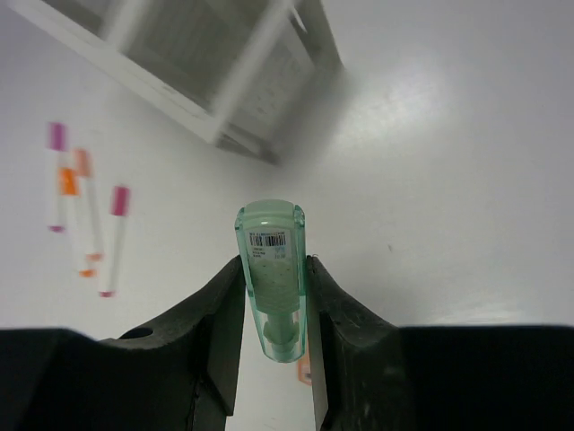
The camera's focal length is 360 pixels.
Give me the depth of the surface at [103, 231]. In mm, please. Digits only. 392
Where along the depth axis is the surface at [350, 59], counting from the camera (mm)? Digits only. 313
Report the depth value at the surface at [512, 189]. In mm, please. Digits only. 282
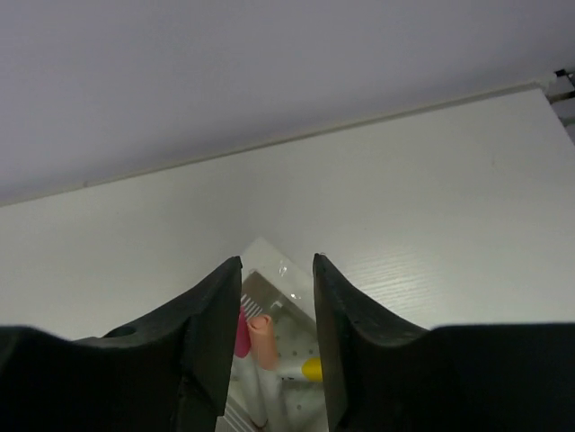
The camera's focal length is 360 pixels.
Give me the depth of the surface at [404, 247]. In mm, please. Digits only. 320
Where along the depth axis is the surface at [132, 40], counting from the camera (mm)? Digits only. 244
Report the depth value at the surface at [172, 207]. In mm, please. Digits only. 357
